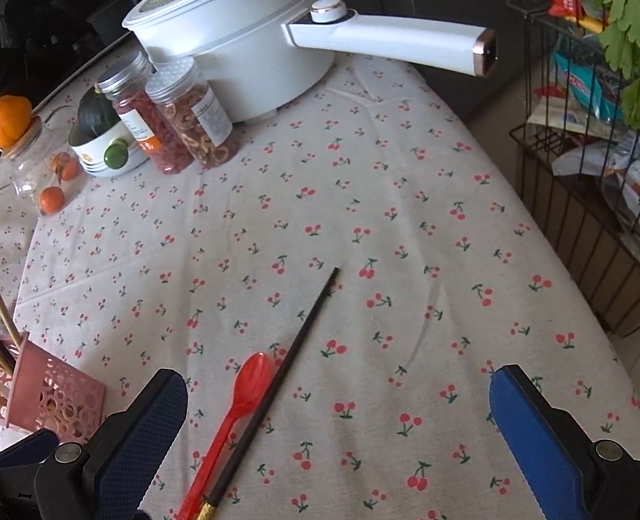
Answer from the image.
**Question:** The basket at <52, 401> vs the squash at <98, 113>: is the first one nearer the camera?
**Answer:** yes

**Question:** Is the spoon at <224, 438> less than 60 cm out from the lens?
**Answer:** yes

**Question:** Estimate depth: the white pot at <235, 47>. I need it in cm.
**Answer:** Depth: 34.8 cm.

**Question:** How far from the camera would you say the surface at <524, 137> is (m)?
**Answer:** Its depth is about 0.438 m.

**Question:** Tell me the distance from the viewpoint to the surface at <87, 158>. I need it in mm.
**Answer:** The depth is 438 mm.

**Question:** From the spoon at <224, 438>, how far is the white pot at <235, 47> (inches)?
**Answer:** Approximately 14.1 in.

